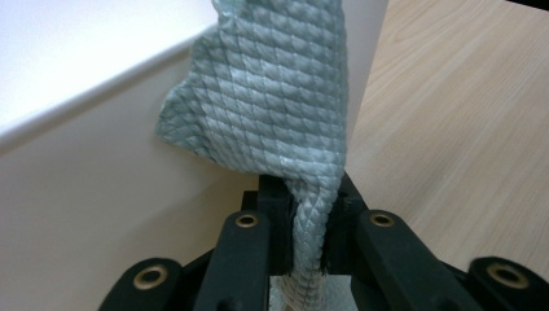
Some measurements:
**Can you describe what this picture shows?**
A black gripper holds a pale blue-green textured cloth, with a plain white surface on the left and a light wood-grain surface on the right.

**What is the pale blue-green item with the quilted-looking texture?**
A textured cloth

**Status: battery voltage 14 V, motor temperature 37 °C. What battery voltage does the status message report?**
The reported battery voltage is 14 V.

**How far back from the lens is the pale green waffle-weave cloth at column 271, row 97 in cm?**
7.2 centimetres from the camera.

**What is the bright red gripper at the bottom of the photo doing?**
The gripper is black, not bright red, and it is pinching a piece of fabric.

